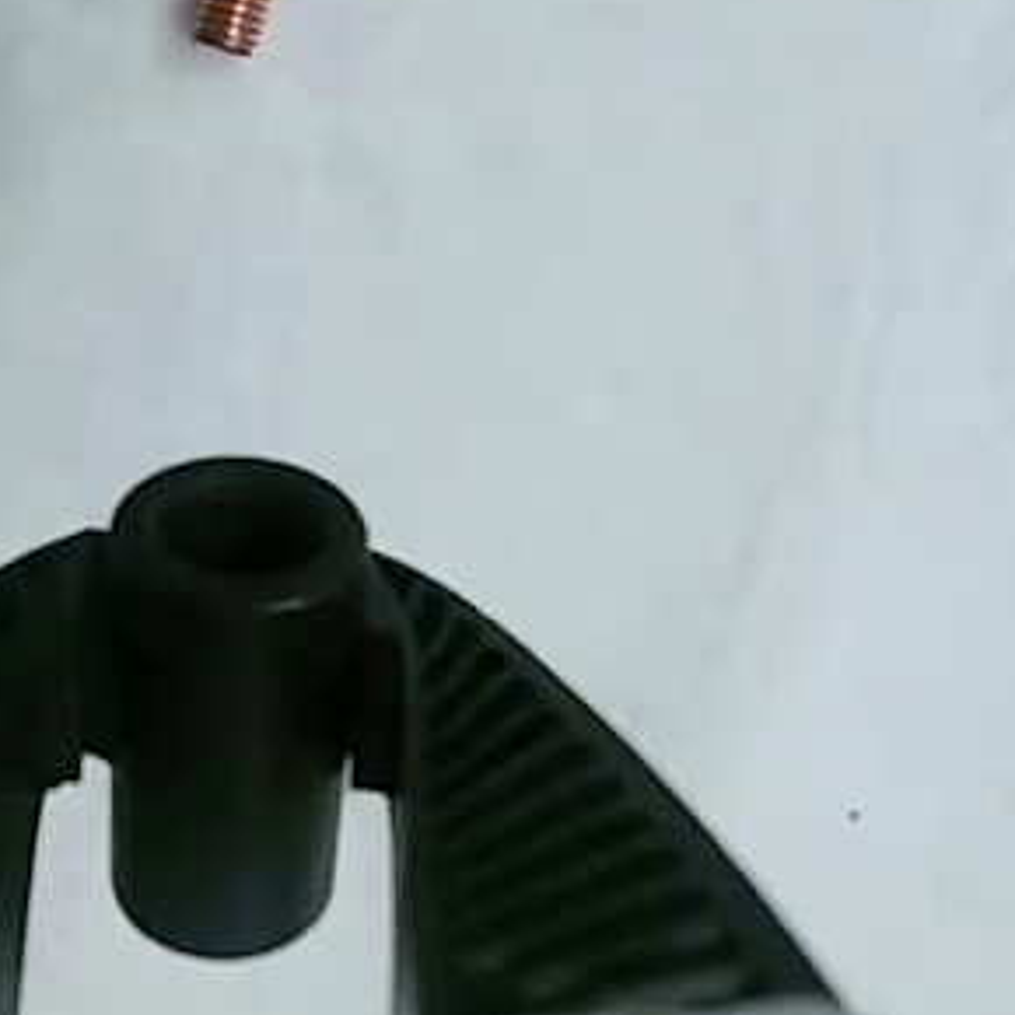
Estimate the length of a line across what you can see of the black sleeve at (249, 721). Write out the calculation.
Real span ≈ 4.5 cm
Endpoints: (245, 958), (255, 461)
Span in pixels = √((255 - 245)² + (958 - 461)²) = 497 px
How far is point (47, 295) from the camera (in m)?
0.208
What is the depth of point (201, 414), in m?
0.212
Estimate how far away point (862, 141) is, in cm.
21.9
